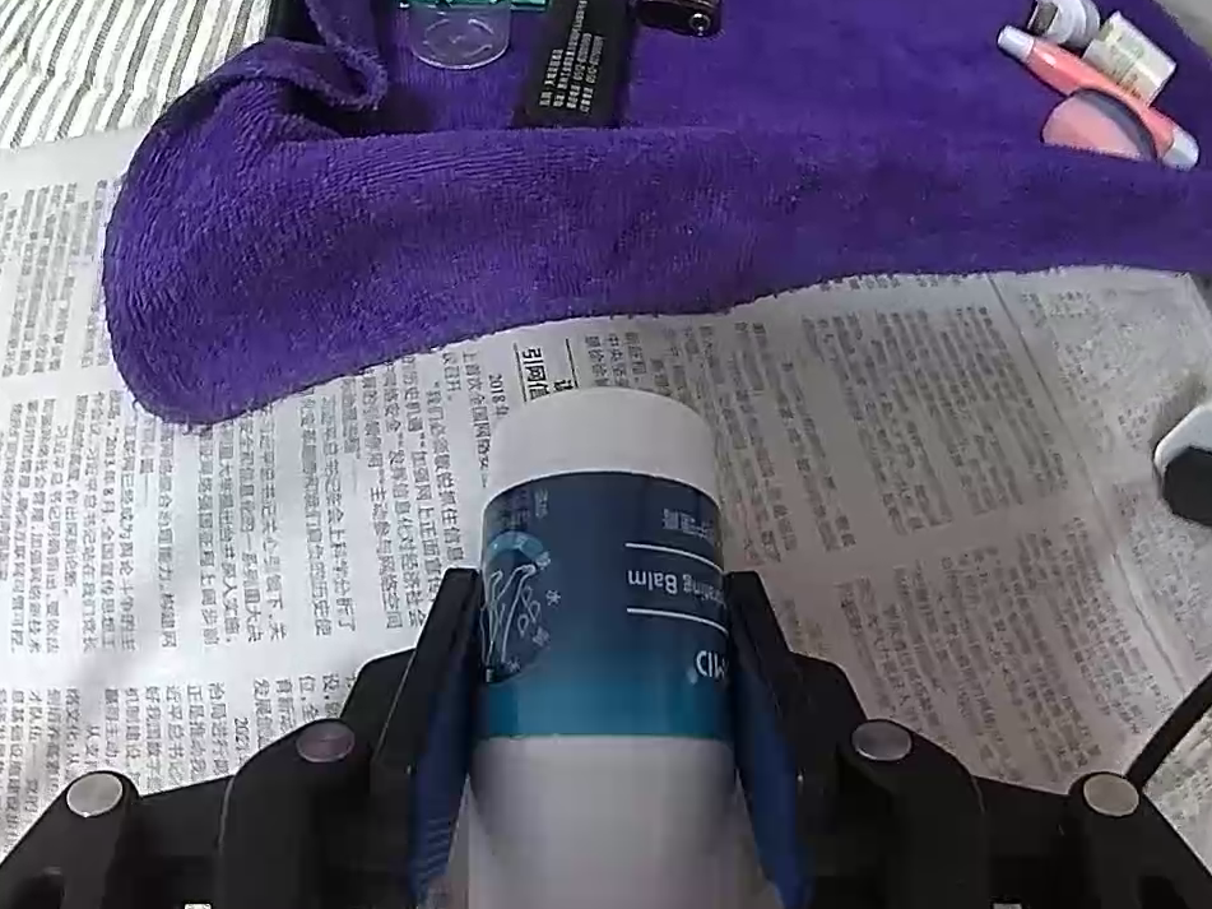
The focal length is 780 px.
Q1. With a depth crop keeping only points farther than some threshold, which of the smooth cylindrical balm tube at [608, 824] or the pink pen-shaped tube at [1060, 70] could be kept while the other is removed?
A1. The pink pen-shaped tube.

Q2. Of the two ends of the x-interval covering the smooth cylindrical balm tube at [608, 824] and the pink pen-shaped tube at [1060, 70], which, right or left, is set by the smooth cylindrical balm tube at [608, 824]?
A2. Left.

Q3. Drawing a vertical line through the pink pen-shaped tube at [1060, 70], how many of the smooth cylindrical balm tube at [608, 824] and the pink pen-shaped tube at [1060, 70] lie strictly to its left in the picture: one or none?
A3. One.

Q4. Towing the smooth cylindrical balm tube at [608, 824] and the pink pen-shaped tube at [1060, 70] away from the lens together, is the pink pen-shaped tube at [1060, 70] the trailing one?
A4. No.

